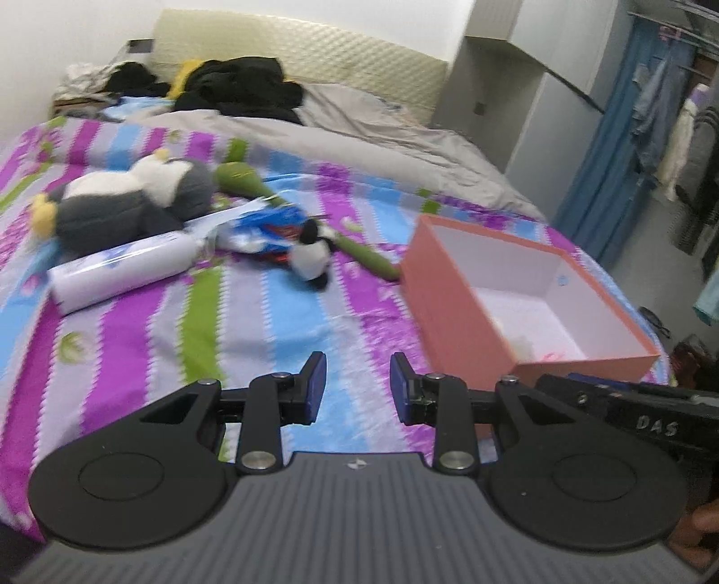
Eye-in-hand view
distance from camera to the orange box located at (508, 292)? Answer: 620 mm
The white wrapped roll located at (121, 269) is how far from the camera? Answer: 334 mm
In this image, which is closer: the striped bedspread located at (252, 324) or the long green plush located at (242, 175)? Answer: the striped bedspread
Which is the more faraway one, the surface at (532, 155) or the small panda plush located at (310, 256)? Answer: the surface at (532, 155)
